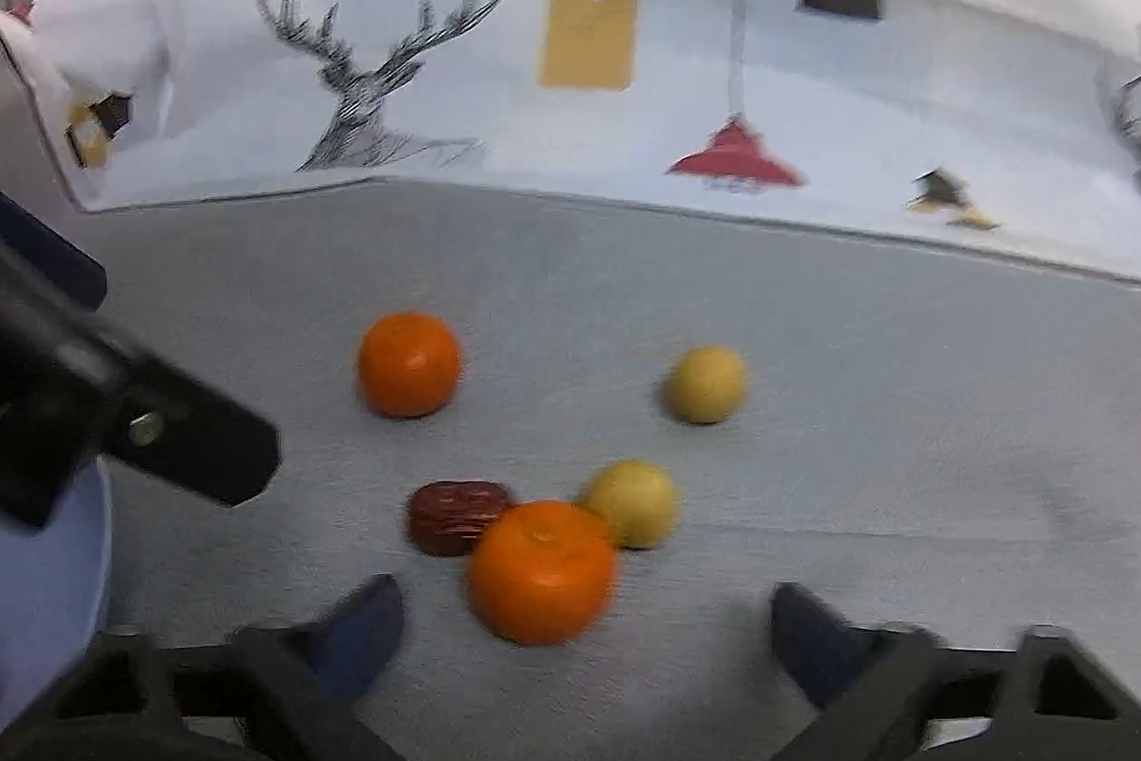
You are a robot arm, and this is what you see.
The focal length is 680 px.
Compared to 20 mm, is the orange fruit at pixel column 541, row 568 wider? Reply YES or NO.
YES
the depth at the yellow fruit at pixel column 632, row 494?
179 mm
